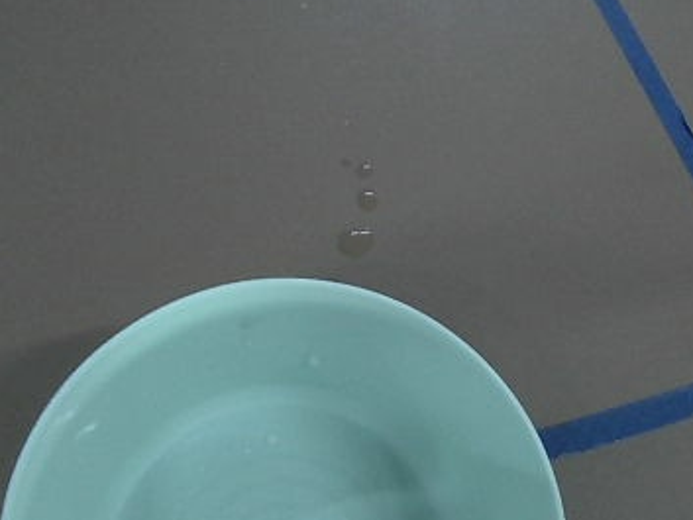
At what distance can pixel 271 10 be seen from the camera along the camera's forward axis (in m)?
0.322

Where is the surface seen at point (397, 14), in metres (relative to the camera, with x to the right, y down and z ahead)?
(0.019, -0.088, 0.330)

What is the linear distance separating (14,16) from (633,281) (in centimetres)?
21.8

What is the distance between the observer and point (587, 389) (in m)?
0.268

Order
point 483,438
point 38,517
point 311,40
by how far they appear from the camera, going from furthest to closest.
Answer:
point 311,40
point 483,438
point 38,517

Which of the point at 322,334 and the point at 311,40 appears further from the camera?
the point at 311,40

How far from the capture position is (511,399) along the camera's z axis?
0.213 meters

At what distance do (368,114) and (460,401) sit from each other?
11.9 cm

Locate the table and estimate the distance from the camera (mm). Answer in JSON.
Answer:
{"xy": [61, 61], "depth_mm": 299}

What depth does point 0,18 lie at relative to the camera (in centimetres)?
30.4

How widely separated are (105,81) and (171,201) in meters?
0.050

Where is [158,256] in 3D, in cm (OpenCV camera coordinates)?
(-5.5, -0.1, 27.0)

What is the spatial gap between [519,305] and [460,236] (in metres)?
0.029

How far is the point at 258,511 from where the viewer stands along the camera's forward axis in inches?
9.13

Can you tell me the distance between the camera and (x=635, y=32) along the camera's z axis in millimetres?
343

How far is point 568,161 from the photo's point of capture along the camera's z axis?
1.013ft

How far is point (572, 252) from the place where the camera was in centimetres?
29.1

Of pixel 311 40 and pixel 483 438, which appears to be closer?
pixel 483 438
